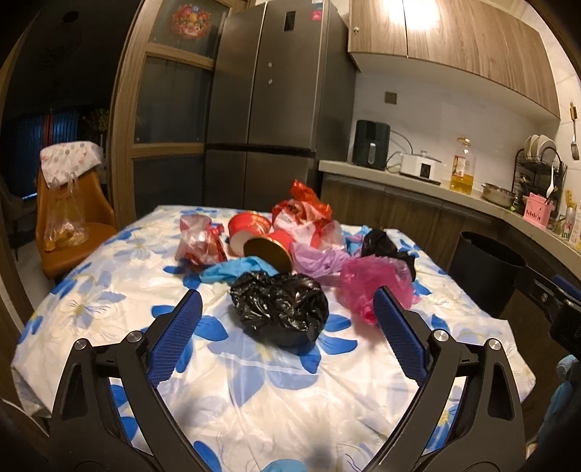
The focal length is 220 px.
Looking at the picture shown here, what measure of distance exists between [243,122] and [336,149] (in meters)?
0.570

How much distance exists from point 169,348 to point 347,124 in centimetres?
155.2

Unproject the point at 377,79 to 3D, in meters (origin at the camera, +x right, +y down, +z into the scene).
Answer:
(0.646, -1.102, 1.237)

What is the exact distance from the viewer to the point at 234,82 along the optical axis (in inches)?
40.25

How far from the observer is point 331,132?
1.127 meters

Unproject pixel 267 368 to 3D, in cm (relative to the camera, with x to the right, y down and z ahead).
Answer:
(-1.9, 12.7, 17.6)

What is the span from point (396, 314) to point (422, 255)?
51.5 centimetres

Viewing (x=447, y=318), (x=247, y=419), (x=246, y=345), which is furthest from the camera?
(x=447, y=318)

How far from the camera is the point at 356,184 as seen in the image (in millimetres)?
1015

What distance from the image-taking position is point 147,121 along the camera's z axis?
2.989 ft

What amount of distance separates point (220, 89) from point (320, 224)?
119.4 centimetres

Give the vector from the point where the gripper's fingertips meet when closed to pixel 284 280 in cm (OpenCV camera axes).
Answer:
(-0.4, 1.9, 10.5)

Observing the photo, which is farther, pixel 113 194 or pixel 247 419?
pixel 113 194

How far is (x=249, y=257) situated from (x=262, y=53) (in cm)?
114.5

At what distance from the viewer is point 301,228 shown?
358 mm

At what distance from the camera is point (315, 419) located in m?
0.133

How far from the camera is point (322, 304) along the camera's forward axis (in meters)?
0.228

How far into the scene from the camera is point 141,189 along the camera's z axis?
101.1 centimetres

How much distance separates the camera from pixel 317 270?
296 mm

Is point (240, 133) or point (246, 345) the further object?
point (240, 133)

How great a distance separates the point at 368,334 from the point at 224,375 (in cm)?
17.2

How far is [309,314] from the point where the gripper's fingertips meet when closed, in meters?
0.098

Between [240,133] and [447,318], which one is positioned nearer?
[447,318]

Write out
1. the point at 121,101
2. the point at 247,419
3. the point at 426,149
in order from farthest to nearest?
the point at 426,149 → the point at 121,101 → the point at 247,419

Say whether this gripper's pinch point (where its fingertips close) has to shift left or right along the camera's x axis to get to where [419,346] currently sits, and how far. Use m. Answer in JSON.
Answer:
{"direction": "right", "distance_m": 0.049}

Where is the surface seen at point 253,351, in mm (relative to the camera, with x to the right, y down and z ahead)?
(-34, 117, 192)

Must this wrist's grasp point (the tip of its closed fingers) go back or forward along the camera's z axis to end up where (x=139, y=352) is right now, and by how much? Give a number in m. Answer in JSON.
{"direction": "back", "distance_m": 0.074}
